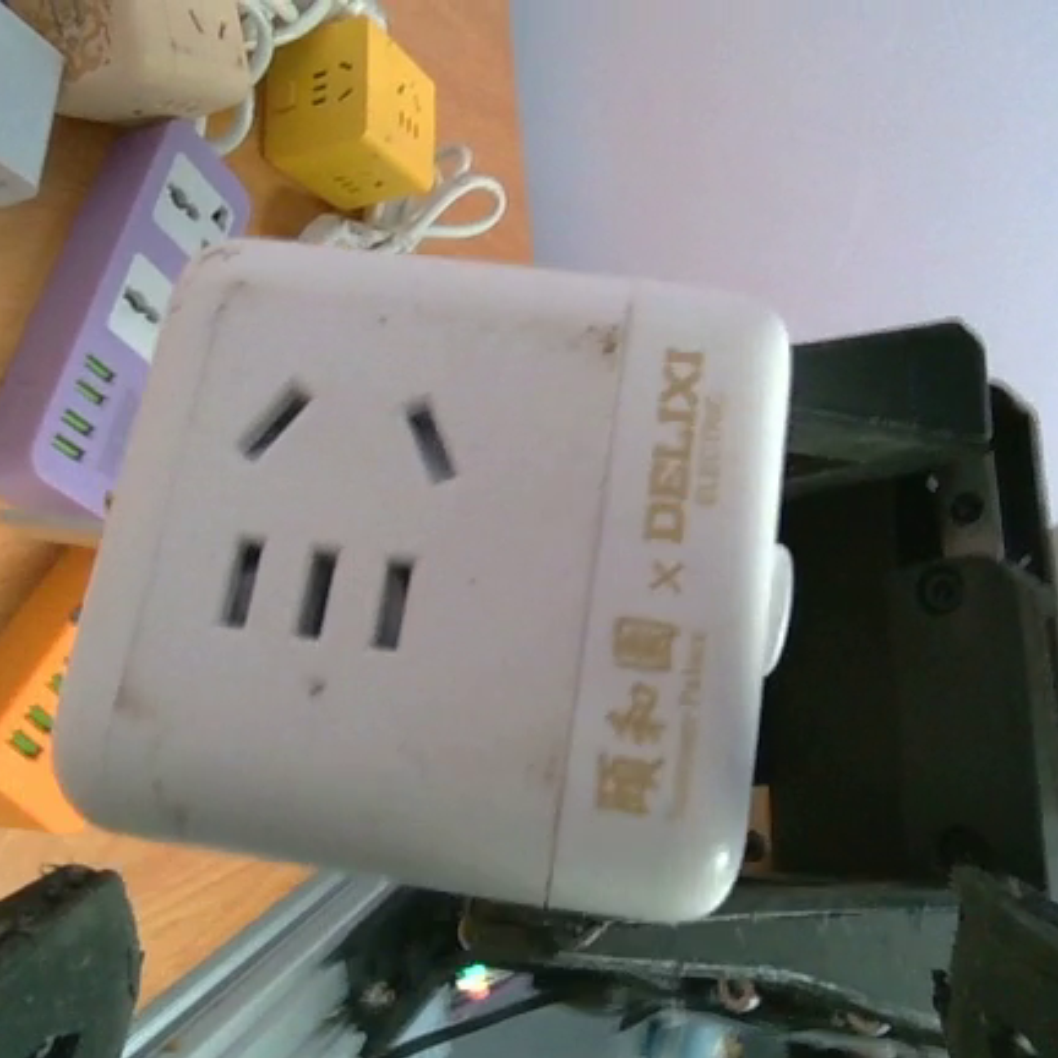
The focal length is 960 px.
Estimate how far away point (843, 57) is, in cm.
66.4
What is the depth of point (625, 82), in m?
0.722
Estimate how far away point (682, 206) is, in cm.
72.6
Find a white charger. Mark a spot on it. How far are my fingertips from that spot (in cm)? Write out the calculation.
Where the fingertips would meet: pixel (532, 920), depth ≈ 9.5 cm
White charger: pixel (439, 606), depth ≈ 7.9 cm
Ahead = object depth - fingertip depth = 7.9 - 9.5 = -1.6 cm
Right of the fingertips ≈ -0.8 cm
Down from the fingertips ≈ -3.2 cm
Distance = sqrt(ahead^2 + right^2 + down^2) = sqrt((-1.6)^2 + (-0.8)^2 + (-3.2)^2) = 3.7 cm
